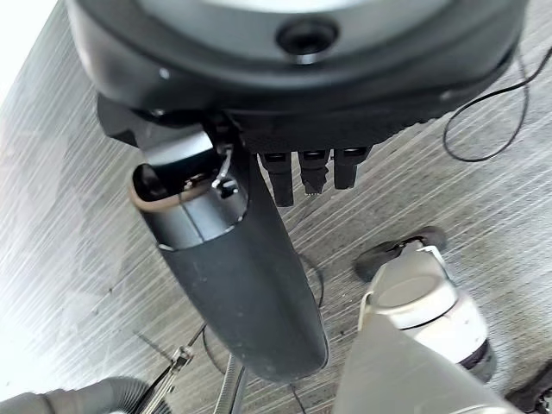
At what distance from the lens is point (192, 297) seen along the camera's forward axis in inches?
3.25

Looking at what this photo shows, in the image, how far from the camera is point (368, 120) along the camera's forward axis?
2.69 inches

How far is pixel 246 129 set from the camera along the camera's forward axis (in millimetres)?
70

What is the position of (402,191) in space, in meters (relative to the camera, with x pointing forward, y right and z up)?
(0.568, 0.277, 0.053)

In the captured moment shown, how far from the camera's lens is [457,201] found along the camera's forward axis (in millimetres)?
531

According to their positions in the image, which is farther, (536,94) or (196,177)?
(536,94)

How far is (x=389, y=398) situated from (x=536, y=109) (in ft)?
1.989

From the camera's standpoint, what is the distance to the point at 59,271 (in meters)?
1.107

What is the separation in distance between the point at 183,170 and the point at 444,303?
11.42 inches

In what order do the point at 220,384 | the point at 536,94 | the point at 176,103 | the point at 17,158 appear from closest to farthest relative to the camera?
the point at 176,103 → the point at 536,94 → the point at 220,384 → the point at 17,158

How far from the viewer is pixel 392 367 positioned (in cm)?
18.6

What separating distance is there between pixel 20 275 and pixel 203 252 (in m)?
1.713

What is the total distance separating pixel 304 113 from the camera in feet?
0.210

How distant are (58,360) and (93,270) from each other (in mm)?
478

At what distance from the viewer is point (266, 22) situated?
48 mm

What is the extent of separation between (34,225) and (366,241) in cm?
144.2

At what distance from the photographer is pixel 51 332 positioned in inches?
44.67

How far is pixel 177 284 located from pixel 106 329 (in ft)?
1.336

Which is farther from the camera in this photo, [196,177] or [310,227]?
[310,227]

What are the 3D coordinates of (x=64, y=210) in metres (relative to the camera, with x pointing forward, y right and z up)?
(1.097, -0.881, 0.022)

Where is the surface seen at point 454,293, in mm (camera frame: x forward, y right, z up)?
(269, 185, -81)

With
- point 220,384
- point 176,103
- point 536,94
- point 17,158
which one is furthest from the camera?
point 17,158
